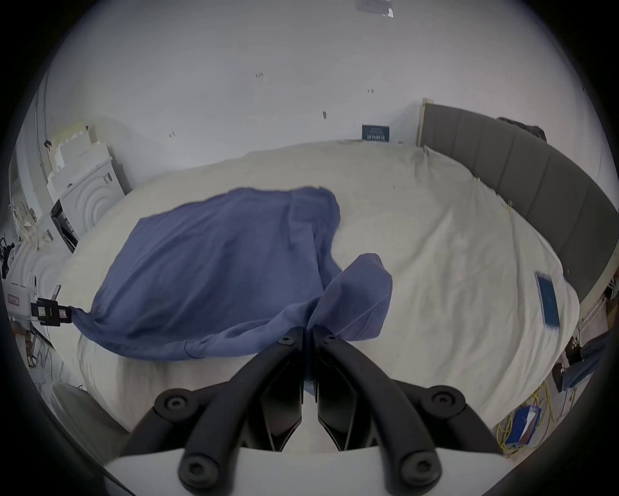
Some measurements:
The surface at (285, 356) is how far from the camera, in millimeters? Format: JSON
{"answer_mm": 73}

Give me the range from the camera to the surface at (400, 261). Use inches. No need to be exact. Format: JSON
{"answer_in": 12}

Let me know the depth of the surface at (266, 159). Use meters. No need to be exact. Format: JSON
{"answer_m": 0.77}

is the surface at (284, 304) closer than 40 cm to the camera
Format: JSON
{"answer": true}

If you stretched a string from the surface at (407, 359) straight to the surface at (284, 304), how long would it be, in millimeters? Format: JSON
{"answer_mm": 186}

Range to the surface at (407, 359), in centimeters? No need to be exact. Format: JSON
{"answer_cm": 19}

